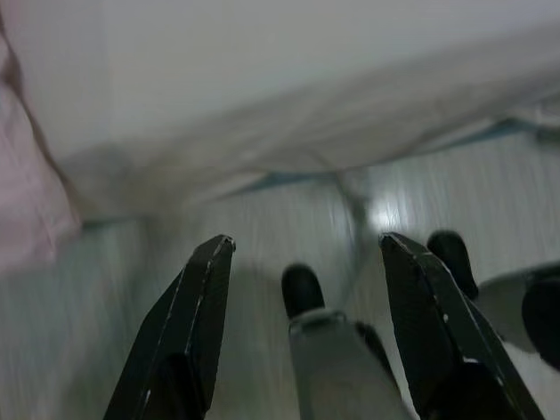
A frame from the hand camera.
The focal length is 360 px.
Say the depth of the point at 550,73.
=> approximately 24.5 centimetres
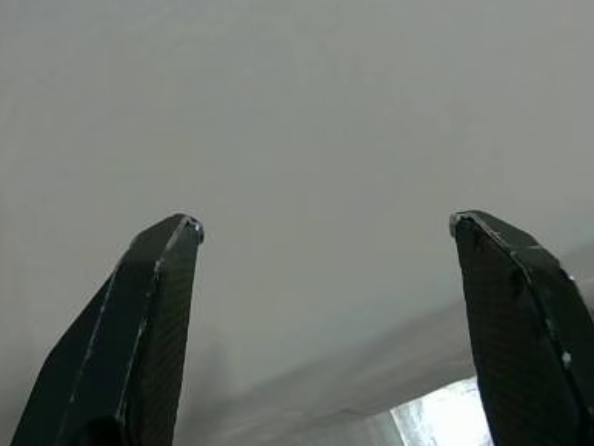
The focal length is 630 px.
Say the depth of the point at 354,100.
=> approximately 33.9 centimetres
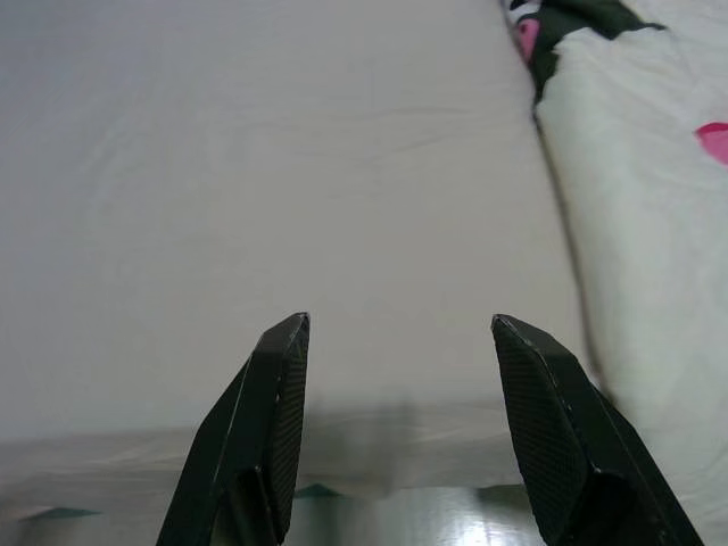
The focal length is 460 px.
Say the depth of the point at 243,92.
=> approximately 47.2 centimetres
